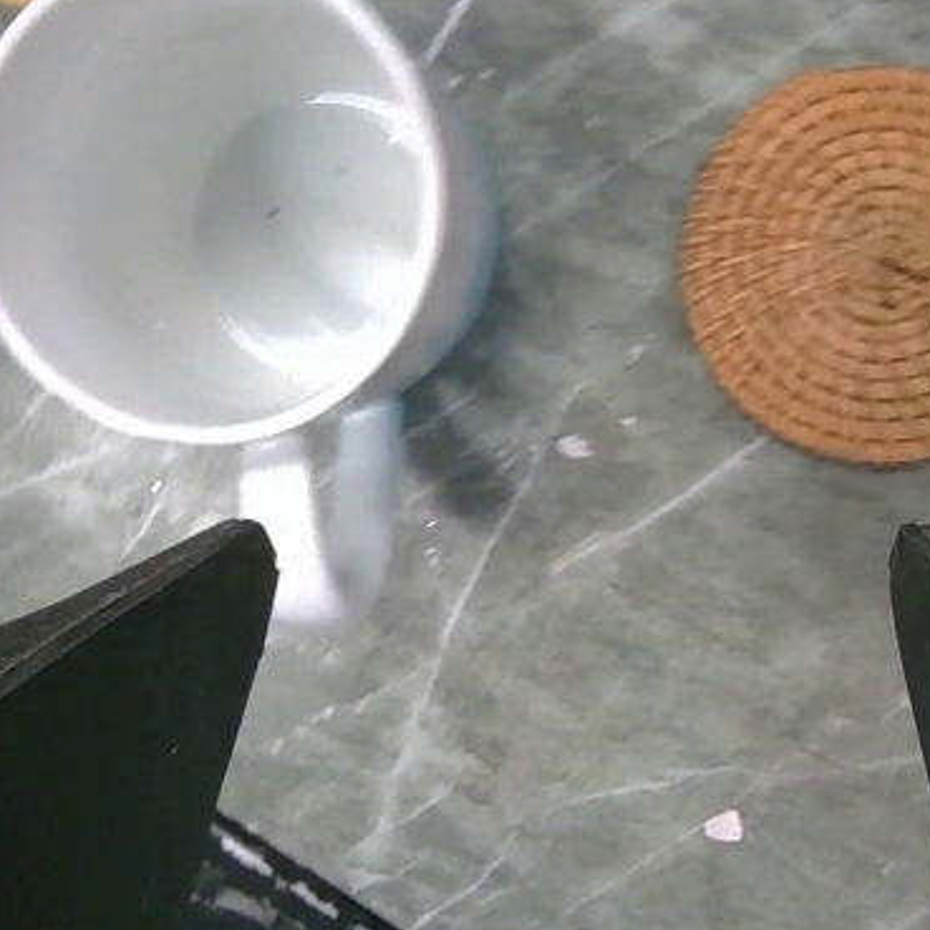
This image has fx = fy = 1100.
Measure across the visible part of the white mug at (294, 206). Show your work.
Actual size ≈ 8.3 cm
Edges: (91, 415), (422, 76)
Size in the image = √((422 − 91)² + (415 − 76)²) = 474 px
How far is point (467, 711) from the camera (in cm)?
28.5
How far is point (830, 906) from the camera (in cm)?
28.5
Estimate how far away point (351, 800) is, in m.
0.288
